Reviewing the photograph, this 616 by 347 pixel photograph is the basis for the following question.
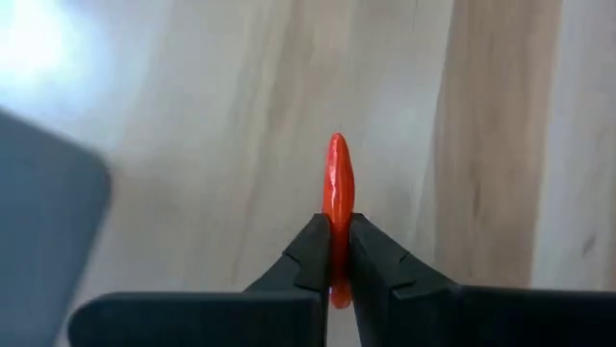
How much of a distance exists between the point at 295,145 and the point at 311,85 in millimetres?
28

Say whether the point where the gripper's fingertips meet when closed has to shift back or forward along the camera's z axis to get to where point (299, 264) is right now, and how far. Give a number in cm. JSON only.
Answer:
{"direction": "back", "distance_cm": 4.0}

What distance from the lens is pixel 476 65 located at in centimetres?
13.0

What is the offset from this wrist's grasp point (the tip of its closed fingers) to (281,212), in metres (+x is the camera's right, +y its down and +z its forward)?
(-0.022, -0.004, 0.018)

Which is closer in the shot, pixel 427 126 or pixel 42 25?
pixel 427 126

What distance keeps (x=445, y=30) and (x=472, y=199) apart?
0.073 m

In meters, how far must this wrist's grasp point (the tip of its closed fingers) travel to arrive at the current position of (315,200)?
0.022

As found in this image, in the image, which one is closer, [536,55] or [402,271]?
[402,271]

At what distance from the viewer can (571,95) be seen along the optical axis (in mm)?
124

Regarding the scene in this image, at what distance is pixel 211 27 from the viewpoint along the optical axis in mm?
146

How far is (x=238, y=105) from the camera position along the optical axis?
5.42 inches

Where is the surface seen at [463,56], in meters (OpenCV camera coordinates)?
(0.065, -0.051, 0.131)

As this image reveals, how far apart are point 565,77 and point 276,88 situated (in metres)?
0.119

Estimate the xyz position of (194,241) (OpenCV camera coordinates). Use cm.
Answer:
(-4.8, 2.7, 12.9)

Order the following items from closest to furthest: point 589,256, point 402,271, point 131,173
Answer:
point 402,271 < point 589,256 < point 131,173

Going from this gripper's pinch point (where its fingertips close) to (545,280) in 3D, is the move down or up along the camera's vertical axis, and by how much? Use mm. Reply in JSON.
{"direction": "down", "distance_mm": 20}

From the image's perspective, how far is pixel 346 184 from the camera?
0.105 metres

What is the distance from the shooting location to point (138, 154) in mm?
138

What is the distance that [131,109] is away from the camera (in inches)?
5.61

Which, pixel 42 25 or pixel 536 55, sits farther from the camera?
pixel 42 25

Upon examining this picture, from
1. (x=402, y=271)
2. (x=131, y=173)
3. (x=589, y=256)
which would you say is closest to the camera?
(x=402, y=271)

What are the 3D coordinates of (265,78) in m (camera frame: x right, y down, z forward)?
(-0.020, -0.043, 0.139)

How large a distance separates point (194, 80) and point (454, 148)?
117mm

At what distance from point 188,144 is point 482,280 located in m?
0.131

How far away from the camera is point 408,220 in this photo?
12.2cm

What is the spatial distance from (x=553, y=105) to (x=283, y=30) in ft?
0.387

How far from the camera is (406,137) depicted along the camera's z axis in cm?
12.8
